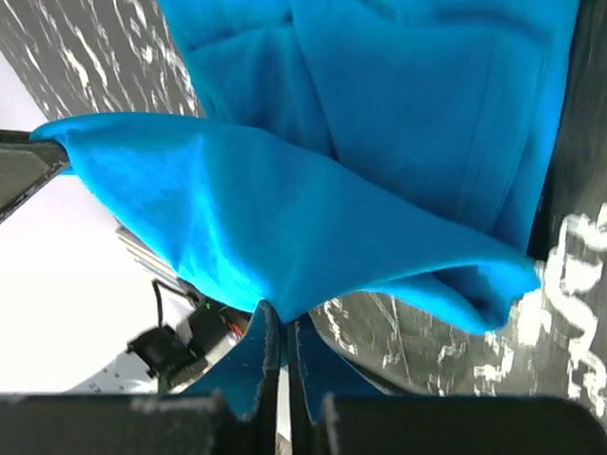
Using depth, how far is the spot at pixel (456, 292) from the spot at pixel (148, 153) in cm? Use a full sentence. Going straight from the spot at pixel (456, 292) to the spot at pixel (148, 153) covers 15 cm.
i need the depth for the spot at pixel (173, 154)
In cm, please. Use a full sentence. The spot at pixel (173, 154) is at a depth of 20 cm.
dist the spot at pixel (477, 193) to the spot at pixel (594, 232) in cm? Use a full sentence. The actual distance between the spot at pixel (477, 193) and the spot at pixel (594, 232) is close to 5 cm.
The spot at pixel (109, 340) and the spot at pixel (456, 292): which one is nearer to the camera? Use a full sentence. In this photo, of the spot at pixel (109, 340) and the spot at pixel (456, 292), the one closer to the camera is the spot at pixel (456, 292).
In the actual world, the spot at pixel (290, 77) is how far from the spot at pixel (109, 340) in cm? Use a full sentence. The real-world distance between the spot at pixel (290, 77) and the spot at pixel (109, 340) is approximately 82 cm.
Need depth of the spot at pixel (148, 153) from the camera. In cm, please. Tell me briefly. The depth of the spot at pixel (148, 153) is 21 cm.
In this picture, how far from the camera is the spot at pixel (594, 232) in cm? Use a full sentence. Looking through the camera, the spot at pixel (594, 232) is about 20 cm away.
